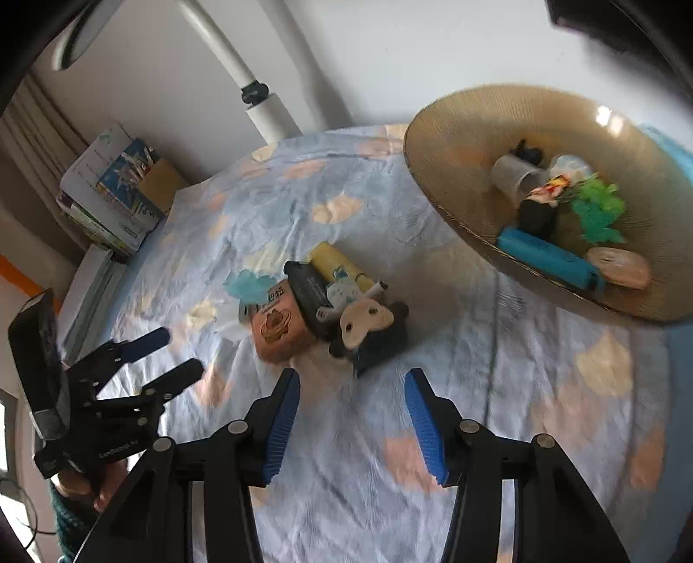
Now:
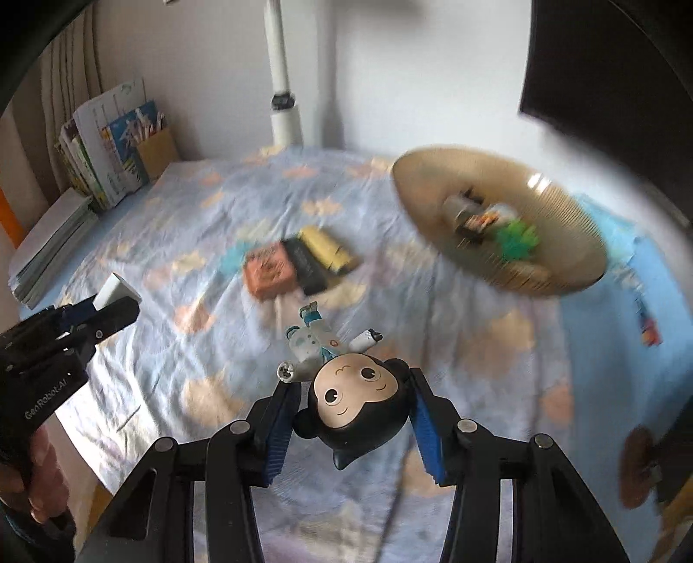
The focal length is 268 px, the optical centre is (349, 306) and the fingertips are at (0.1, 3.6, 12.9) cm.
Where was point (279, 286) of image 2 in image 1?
[290, 345]
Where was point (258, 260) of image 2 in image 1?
[263, 314]
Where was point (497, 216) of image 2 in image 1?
[569, 177]
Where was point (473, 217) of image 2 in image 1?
[538, 184]
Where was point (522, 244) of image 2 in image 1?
[606, 216]
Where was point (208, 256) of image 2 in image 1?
[217, 304]
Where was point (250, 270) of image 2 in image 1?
[256, 326]
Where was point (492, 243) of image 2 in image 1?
[570, 220]
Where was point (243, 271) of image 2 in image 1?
[251, 326]
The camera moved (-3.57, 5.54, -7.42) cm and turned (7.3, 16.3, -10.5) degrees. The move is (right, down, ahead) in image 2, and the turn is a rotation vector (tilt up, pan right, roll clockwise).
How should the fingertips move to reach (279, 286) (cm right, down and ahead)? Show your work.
In image 1: (290, 345)
Lens distortion: small
Corrected for the turn = (290, 345) rotated by (-7.3, -16.3, 10.5) degrees = (189, 367)
Disparity in x = 189 - 279 = -90 px
Pixels from centre = 189 - 349 = -160 px
Depth = (focal length * move right - pixels from centre * move ahead) / disparity = (268 * (-3.57) - (-160) * (-7.42)) / (-90) = (-956.76 - 1187.2) / (-90) = -2143.96 / (-90) = 23.8 cm
Right of the camera: about -6.4 cm
Down from the camera: about -1.9 cm
Offset = (right, down, depth) - fingertips = (-6.4, -1.9, 23.8) - (0.1, 3.6, 12.9) = (-6.5, -5.5, 10.9) cm
Between the fingers? no
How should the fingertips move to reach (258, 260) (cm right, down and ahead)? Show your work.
In image 1: (263, 314)
Lens distortion: small
Corrected for the turn = (263, 314) rotated by (-7.3, -16.3, 10.5) degrees = (163, 326)
Disparity in x = 163 - 258 = -95 px
Pixels from centre = 163 - 349 = -186 px
Depth = (focal length * move right - pixels from centre * move ahead) / disparity = (268 * (-3.57) - (-186) * (-7.42)) / (-95) = (-956.76 - 1380.12) / (-95) = -2336.88 / (-95) = 24.6 cm
Right of the camera: about -8.7 cm
Down from the camera: about -4.5 cm
Offset = (right, down, depth) - fingertips = (-8.7, -4.5, 24.6) - (0.1, 3.6, 12.9) = (-8.8, -8.1, 11.7) cm
Between the fingers? no
